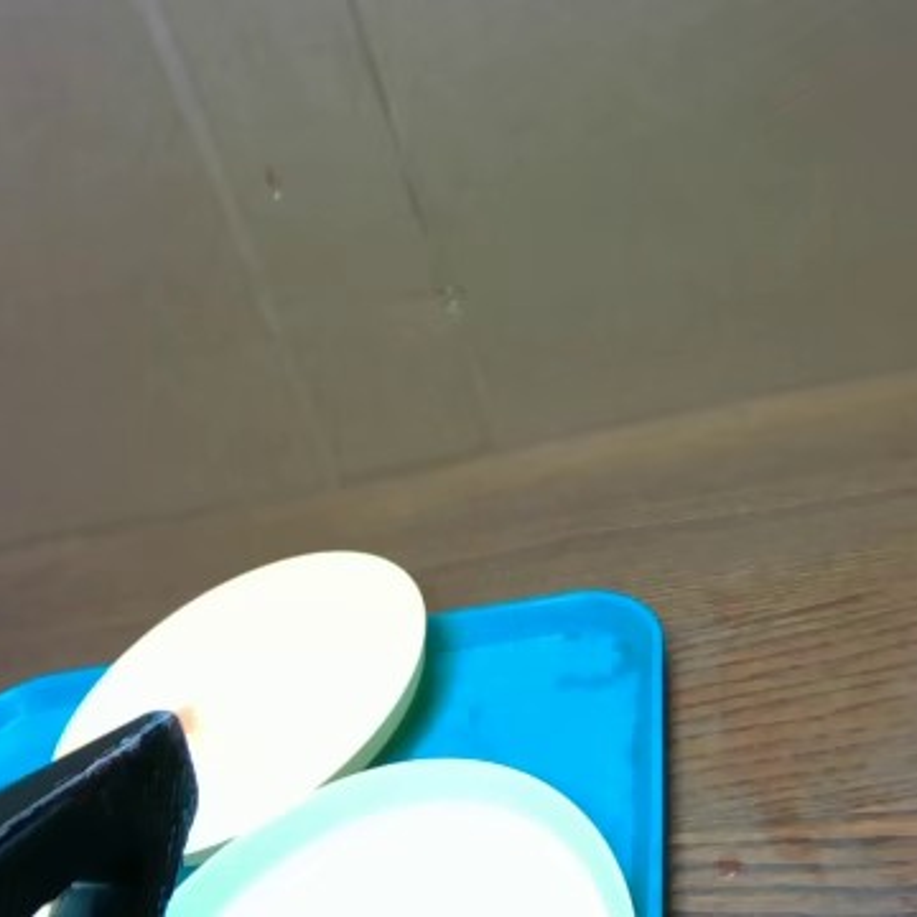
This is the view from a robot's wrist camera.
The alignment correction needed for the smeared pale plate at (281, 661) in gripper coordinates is 16.4 centimeters to the left and 21.3 centimeters down.
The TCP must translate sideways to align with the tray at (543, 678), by 2.0 centimeters to the left.
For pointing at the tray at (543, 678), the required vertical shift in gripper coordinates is down.
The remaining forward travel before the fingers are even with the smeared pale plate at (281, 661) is 28.4 centimeters.
